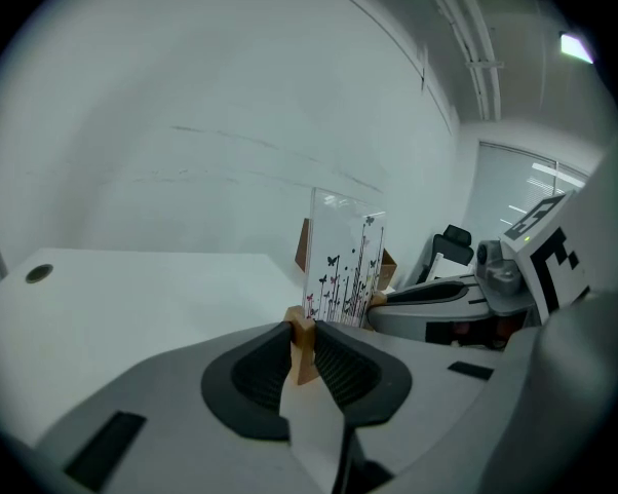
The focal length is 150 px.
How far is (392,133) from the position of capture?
73.7 centimetres

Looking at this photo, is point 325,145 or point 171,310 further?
point 325,145

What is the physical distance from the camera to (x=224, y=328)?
0.568ft

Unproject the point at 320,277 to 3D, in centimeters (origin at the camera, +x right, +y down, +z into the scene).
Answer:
(0.8, 2.1, 10.6)

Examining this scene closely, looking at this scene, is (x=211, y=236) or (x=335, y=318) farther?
(x=211, y=236)

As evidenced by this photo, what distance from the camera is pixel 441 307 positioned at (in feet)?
0.28

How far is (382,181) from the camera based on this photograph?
83.1 cm

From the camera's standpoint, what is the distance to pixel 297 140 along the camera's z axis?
0.51 metres

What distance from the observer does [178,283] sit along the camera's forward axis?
8.30 inches

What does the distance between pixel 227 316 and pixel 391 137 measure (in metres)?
1.11

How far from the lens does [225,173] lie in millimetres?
438

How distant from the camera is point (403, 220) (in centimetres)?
112.4

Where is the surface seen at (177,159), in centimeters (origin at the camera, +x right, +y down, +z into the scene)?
(-39.8, -26.7, 34.3)

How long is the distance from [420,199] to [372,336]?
1520 mm

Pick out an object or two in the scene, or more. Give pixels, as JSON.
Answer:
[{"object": "black office chair", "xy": [454, 240]}]

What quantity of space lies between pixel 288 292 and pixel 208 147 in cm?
49.1

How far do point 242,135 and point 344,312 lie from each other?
568 mm
